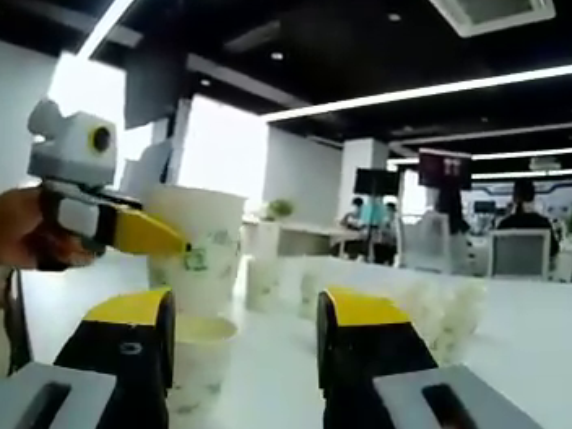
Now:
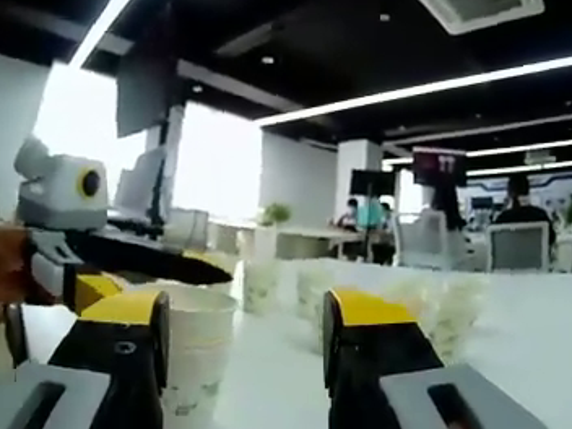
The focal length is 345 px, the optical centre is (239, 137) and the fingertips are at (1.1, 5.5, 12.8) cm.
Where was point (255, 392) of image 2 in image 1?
[259, 392]
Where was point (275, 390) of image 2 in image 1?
[278, 391]
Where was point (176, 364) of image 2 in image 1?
[181, 364]
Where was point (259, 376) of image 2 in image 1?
[262, 376]
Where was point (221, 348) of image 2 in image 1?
[225, 348]
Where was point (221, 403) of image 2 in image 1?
[224, 403]
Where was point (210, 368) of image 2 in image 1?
[214, 367]
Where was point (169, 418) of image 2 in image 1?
[174, 418]
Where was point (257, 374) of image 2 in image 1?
[260, 374]
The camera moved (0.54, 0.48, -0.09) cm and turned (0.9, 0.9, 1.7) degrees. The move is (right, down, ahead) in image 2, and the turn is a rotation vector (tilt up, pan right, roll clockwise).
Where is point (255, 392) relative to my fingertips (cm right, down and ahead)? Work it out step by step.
In image 1: (259, 392)
Lens distortion: too large to triangulate
Depth ≈ 25.7 cm
Right of the camera ≈ 1.5 cm
Down from the camera ≈ 23.9 cm
From the fingertips = (right, down, depth) − fingertips = (1.5, 23.9, 25.7) − (1.1, 5.5, 12.8) = (0.4, 18.4, 12.9) cm
Between the fingers? no
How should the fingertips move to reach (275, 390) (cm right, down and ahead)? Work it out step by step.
In image 1: (278, 391)
Lens distortion: too large to triangulate
Depth ≈ 26.0 cm
Right of the camera ≈ 3.4 cm
Down from the camera ≈ 24.0 cm
From the fingertips = (right, down, depth) − fingertips = (3.4, 24.0, 26.0) − (1.1, 5.5, 12.8) = (2.3, 18.5, 13.2) cm
Between the fingers? no
